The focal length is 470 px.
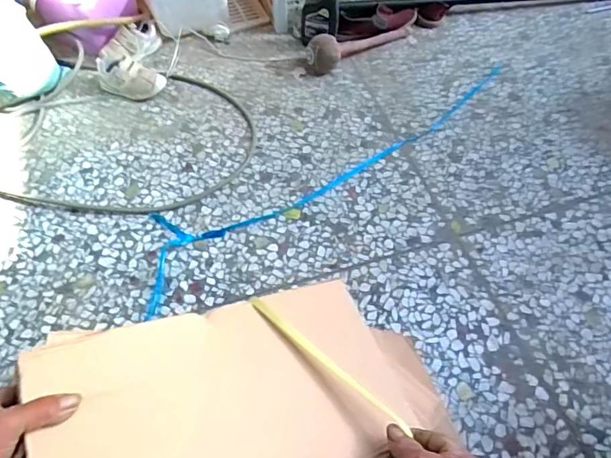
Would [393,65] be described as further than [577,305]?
Yes

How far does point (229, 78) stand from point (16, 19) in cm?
44.9

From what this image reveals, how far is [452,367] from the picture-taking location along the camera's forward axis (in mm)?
741

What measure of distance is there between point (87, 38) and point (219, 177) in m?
0.49

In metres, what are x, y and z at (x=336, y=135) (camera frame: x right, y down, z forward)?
(0.068, -0.203, 1.016)

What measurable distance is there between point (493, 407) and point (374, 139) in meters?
0.57

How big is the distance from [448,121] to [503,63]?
0.862 feet

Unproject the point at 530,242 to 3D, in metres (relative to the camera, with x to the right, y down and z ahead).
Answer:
(0.421, 0.024, 0.877)

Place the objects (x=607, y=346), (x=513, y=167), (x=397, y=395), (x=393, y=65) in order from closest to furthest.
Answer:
(x=397, y=395) → (x=607, y=346) → (x=513, y=167) → (x=393, y=65)

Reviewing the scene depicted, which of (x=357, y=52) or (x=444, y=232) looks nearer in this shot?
(x=444, y=232)

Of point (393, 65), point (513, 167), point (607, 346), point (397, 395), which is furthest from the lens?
point (393, 65)

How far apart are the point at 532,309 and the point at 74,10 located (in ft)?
3.64

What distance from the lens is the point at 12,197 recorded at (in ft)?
2.94

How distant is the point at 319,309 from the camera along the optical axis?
1.860 ft

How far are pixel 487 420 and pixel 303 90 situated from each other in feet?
2.51

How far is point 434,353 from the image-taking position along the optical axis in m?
0.75

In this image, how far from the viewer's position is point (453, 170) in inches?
38.16

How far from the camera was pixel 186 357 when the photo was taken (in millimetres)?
487

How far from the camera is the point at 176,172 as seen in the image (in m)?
0.94

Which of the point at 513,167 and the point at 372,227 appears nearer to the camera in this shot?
the point at 372,227

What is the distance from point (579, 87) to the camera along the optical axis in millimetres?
1129

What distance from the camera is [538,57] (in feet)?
3.86

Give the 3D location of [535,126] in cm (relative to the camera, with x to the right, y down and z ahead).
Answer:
(51.2, -22.8, 104.5)
